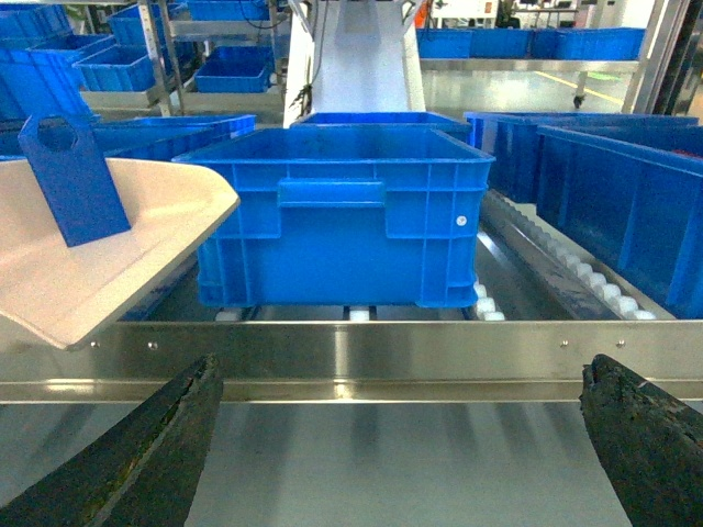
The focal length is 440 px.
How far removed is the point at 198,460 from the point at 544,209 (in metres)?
0.847

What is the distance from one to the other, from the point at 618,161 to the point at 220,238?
1.691ft

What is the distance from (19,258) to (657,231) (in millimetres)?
636

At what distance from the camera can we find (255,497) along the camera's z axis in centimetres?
67.5

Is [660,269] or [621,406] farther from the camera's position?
[660,269]

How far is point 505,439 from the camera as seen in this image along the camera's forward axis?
0.766 metres

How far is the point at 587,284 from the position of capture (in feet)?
1.909

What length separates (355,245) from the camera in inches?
18.45

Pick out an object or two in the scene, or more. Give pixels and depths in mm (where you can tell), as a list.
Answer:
- rail (363, 351)
- tray (100, 251): 330 mm

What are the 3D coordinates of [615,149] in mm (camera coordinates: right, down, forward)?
(334, -160, 574)

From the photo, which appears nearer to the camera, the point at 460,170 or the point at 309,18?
the point at 460,170

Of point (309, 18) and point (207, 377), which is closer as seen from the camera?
point (207, 377)

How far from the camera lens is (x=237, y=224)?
457 mm

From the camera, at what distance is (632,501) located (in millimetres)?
83

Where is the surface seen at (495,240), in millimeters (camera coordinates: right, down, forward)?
(216, -49, 699)

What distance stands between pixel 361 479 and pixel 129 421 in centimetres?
69.9

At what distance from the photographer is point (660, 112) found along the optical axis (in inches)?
35.94

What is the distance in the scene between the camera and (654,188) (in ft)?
1.708
